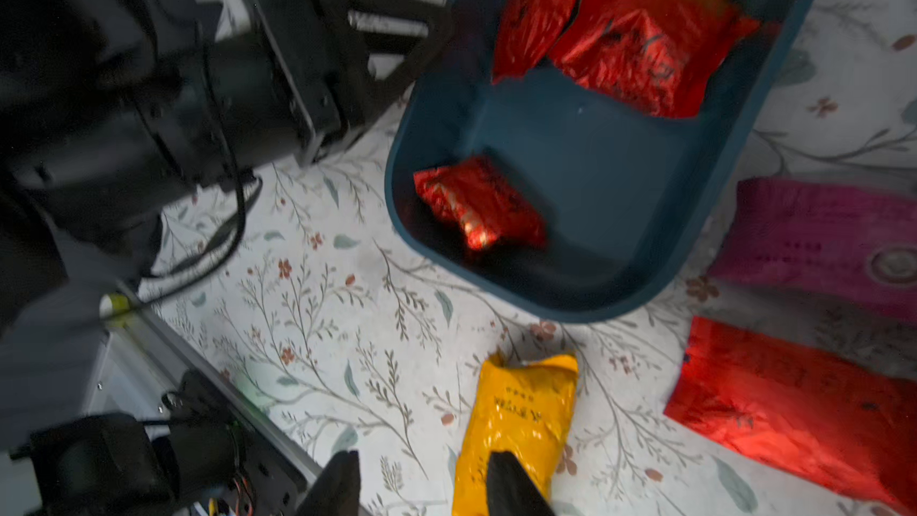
Along the line the hand is pointing, how far ahead of the fingertips does the loose orange sachet at (518, 422) lie? Give it in m.
=> ~0.080 m
Sighting down the gripper, is the small red sachet at (478, 208) within 0.05 m of that line? Yes or no?
=> Yes
relative position of the magenta sachet at (840, 248) wrt fingertips in gripper coords
Give it in m.
=> 0.171 m to the right, 0.026 m up, 0.075 m forward
Along the direction of approach, how far does the large red sachet at (820, 412) lie ahead of the tips? Give it in m.
=> ~0.052 m
How should I move, left or right, to get my gripper in line with the loose orange sachet at (518, 422)?
=> Right
On which side, left or right, of the fingers is the large red sachet at (820, 412)?
=> Right
